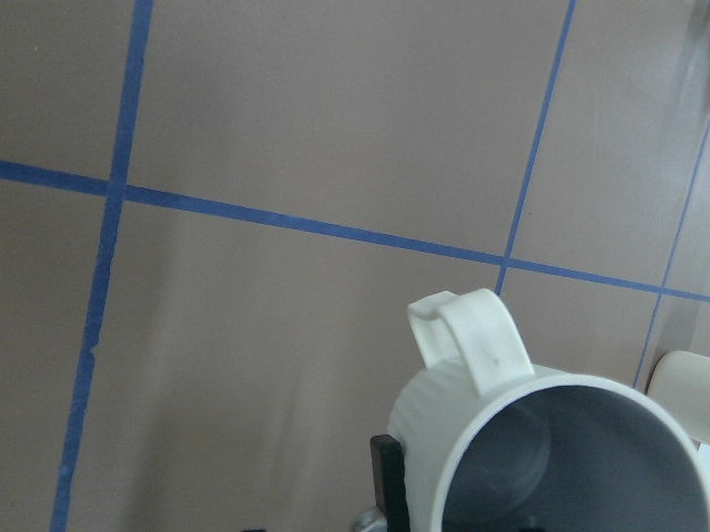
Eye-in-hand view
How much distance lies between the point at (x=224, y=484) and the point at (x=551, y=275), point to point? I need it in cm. Roughly 42.5 centimeters in a straight line.
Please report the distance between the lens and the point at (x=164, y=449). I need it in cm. The camera is 36.8 centimeters from the point at (x=164, y=449).
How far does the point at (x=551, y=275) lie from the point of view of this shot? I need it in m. The camera is 0.611 meters from the point at (x=551, y=275).
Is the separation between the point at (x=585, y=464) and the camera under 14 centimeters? No
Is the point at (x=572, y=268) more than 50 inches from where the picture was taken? No
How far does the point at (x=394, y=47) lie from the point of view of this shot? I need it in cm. Around 41.1 centimeters.
